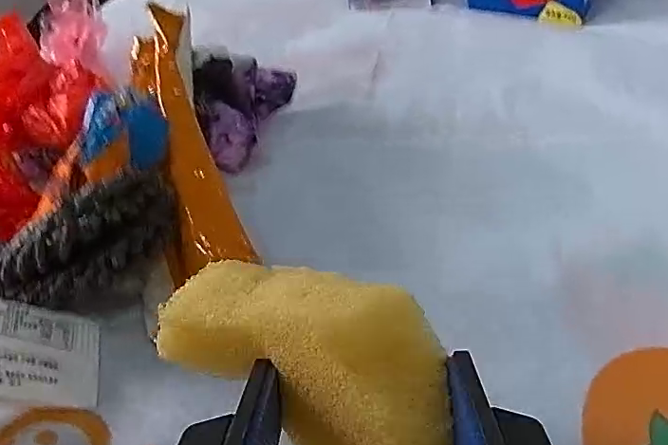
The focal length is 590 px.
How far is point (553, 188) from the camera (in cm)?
21.3
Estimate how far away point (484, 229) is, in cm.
20.6
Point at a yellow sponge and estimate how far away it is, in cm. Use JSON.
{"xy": [360, 359], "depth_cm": 11.0}
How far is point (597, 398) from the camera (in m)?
0.152
